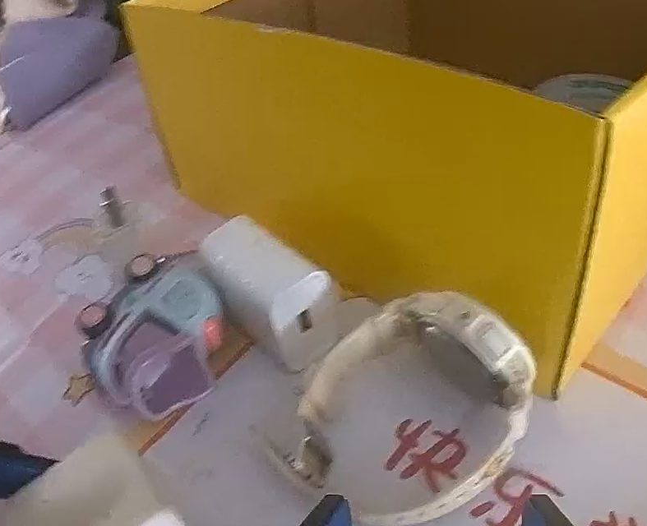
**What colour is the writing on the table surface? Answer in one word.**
Red

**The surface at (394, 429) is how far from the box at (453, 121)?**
~11.2 cm

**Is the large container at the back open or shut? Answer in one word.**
Open

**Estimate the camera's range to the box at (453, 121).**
~16.9 cm

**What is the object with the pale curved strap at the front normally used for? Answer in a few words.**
Telling the time

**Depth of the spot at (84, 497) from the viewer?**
~17.2 cm

